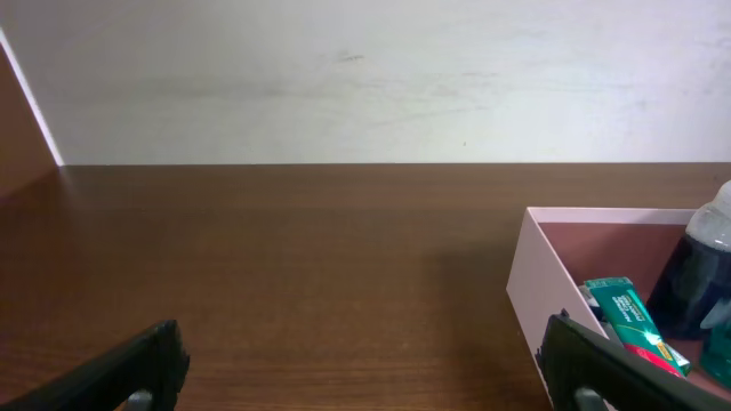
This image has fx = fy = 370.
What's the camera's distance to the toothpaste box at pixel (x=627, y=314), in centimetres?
about 25.9 cm
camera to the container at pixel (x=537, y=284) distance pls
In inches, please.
about 11.2 in
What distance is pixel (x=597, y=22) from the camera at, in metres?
about 0.519 m
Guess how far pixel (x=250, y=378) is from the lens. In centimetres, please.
about 27.4 cm
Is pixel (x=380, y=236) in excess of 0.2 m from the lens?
yes
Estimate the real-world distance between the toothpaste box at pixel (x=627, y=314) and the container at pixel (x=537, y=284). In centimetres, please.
about 6.1 cm
